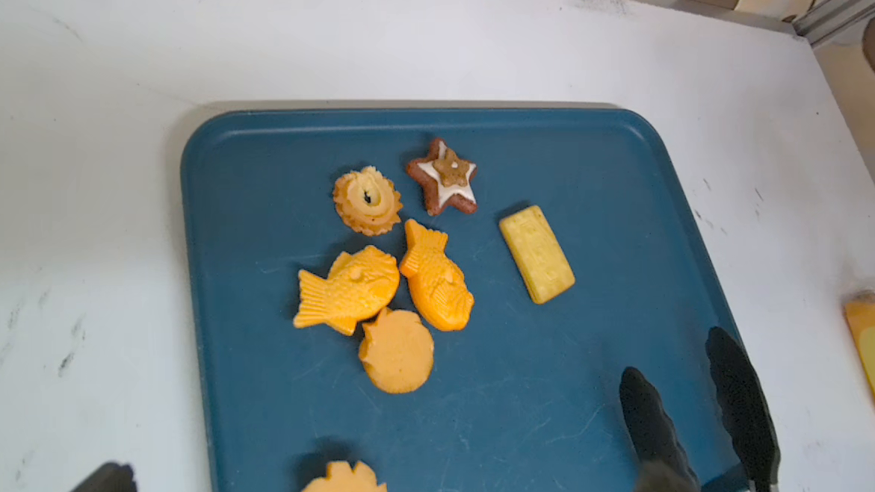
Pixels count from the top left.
The off-center distance of the blue tray at (523, 418) from the gripper centerline is 8 cm right.
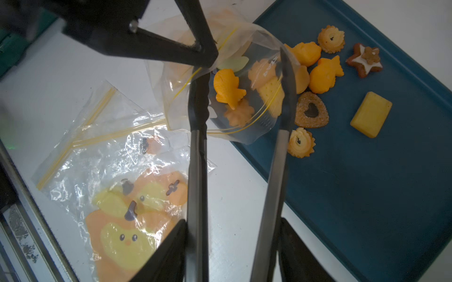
The off-center distance of the blue tray at (367, 195) from the gripper centerline is 19 cm right.
